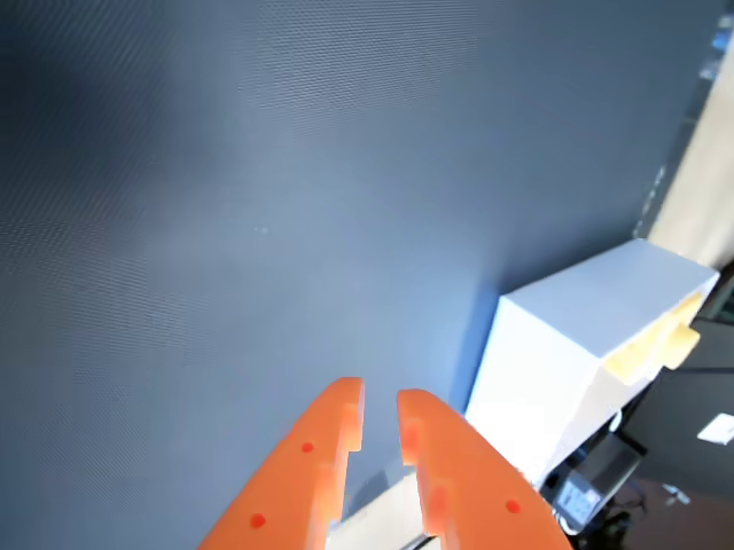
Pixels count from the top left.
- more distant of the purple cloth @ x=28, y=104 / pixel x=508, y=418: no purple cloth in view
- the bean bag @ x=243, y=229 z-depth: not found
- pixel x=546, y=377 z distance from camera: 30.0 centimetres
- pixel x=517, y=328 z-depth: 30.9 centimetres
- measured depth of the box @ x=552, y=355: 29.0 centimetres
